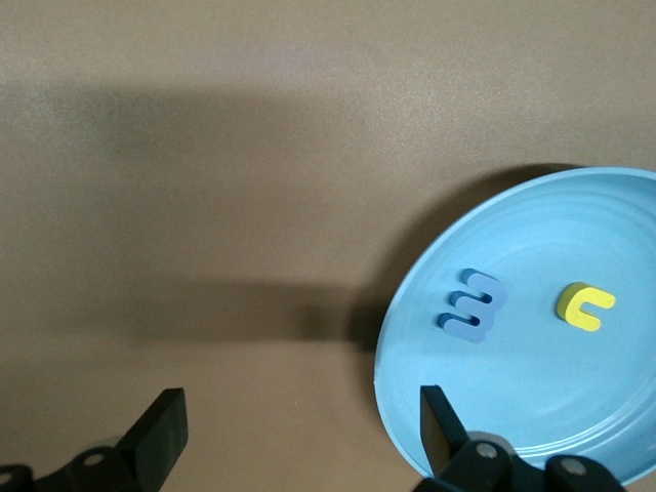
What lateral and vertical jog brings the TCP onto the line toward the blue plate at (534, 338) in cm? Digits only. Use signs: + is right and down.
Answer: 12.6, -0.2
In gripper-forward terms, how far away is the blue plate at (534, 338) from the tips in cm? Digits only.
Answer: 5.7
